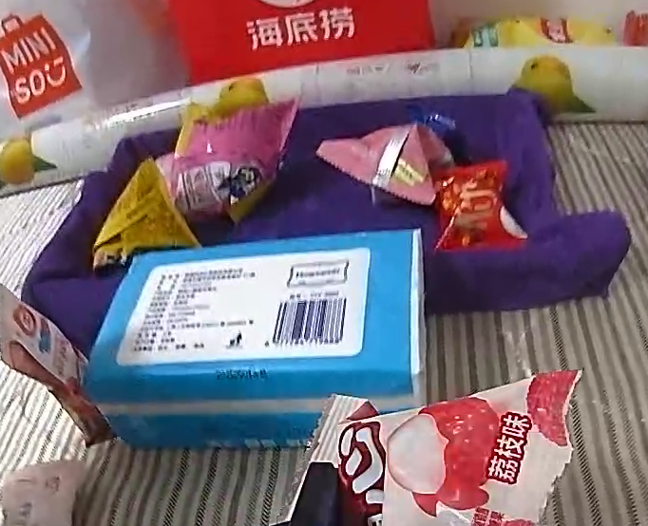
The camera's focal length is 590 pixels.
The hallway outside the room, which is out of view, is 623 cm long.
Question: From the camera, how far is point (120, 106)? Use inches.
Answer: 20.0 inches

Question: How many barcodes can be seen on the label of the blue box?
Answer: Just one

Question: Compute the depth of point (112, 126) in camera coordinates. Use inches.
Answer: 19.9 inches

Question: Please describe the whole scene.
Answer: A blue and white box with a printed label sits on a striped cloth, in front of a purple fabric tray holding several colourful snack packets. A white and pink packet with a fruit picture is at the front, near a dark gripper tip. Behind the tray are a roll with yellow bird pictures, a red bag with white Chinese writing and a pale bag with a red Miniso logo.

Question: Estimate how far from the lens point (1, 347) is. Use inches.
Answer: 8.1 inches

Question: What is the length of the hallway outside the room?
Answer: 623 cm

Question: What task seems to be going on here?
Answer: A gripper seems to be picking up or moving snack packets around a purple cloth tray.

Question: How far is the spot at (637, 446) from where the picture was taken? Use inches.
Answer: 9.1 inches

